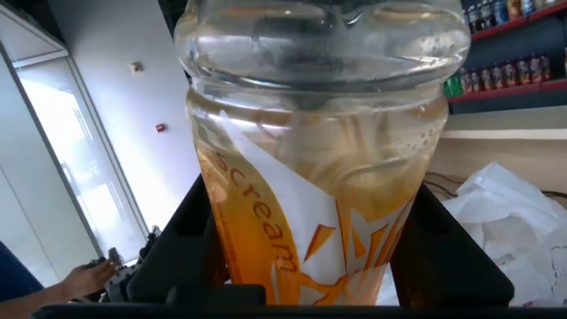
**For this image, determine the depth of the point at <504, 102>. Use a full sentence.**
The camera sees the point at <504, 102> at a depth of 201cm.

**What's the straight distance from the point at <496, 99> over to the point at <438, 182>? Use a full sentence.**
Measured point to point, the point at <496, 99> and the point at <438, 182> are 170cm apart.

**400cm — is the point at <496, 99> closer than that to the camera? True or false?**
True.

